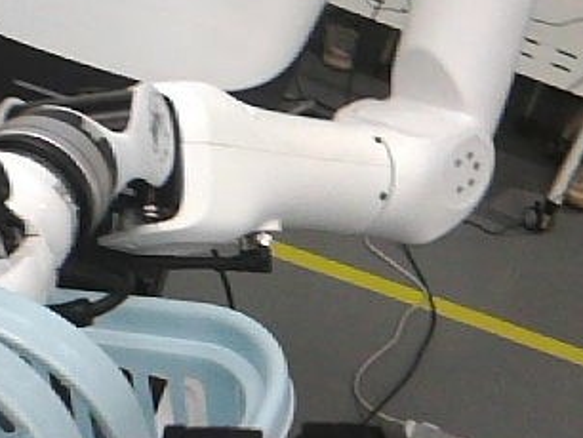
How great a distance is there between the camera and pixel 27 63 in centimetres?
60.6

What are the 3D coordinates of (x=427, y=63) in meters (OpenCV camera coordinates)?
(0.088, -0.100, 0.611)

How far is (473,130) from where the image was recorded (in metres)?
0.611

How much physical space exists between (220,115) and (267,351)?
14.9 centimetres

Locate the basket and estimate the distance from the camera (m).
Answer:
[241, 370], 0.405 m

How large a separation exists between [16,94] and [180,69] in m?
0.112

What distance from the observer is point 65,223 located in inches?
14.42

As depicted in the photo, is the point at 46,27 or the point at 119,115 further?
the point at 46,27

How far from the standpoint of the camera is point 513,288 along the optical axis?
214.3cm

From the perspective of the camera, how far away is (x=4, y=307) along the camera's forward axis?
280 mm

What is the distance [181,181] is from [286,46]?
0.191m

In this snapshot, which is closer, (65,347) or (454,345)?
(65,347)

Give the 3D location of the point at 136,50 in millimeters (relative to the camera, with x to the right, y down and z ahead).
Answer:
(-98, -106, 593)

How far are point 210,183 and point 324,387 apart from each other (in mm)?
1250

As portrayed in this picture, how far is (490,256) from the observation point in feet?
7.328

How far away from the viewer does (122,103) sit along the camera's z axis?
0.431m

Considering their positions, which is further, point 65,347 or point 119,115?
point 119,115

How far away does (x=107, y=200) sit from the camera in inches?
15.95
